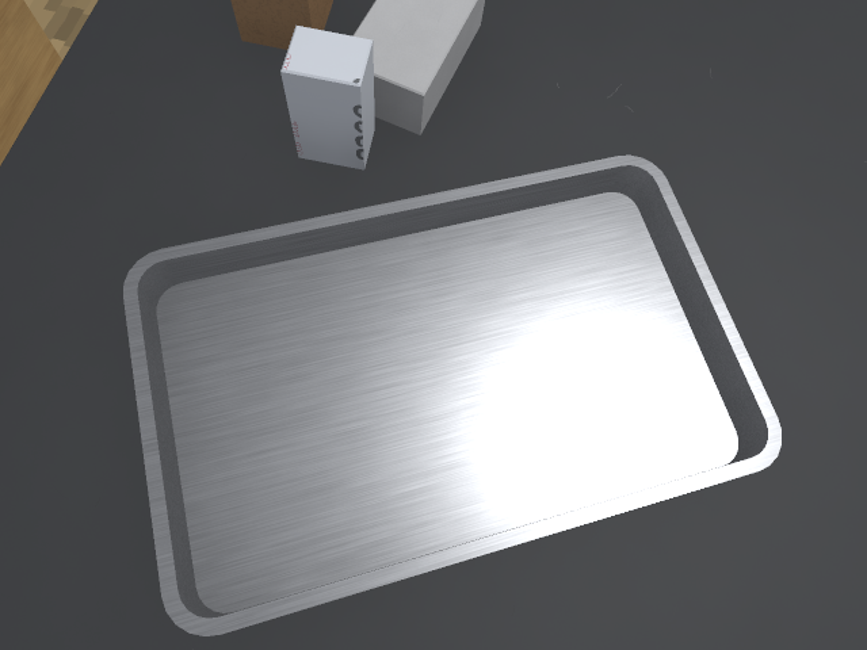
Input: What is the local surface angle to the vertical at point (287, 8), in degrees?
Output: 0
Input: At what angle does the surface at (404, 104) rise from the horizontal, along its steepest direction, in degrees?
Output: 90
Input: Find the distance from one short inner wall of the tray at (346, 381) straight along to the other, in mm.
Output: 223
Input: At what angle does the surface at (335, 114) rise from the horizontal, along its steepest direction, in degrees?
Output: 90
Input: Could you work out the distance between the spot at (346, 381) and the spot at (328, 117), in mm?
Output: 113
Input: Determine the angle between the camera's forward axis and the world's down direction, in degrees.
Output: 21
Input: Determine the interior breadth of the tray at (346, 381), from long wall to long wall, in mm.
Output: 134
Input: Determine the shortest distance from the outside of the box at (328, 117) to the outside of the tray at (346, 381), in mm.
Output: 36
